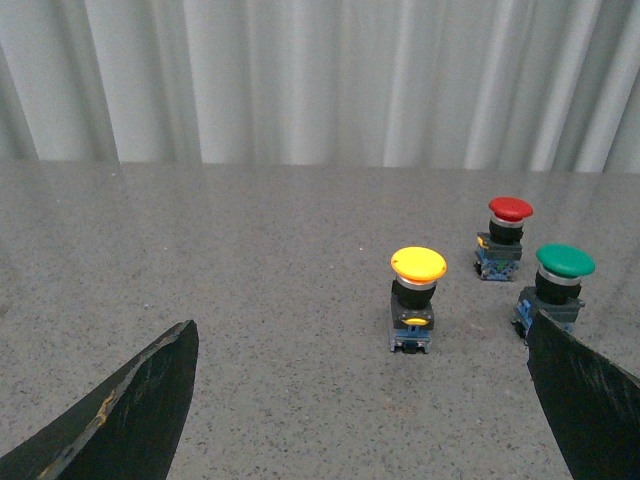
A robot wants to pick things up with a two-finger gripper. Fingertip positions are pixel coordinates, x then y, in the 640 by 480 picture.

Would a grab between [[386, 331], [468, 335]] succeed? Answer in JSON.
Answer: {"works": false, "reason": "misses"}

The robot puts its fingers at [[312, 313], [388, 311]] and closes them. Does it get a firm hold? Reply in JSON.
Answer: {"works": false, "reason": "finger_hits_object"}

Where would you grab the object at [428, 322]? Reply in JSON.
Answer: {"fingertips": [[373, 289], [455, 303]]}

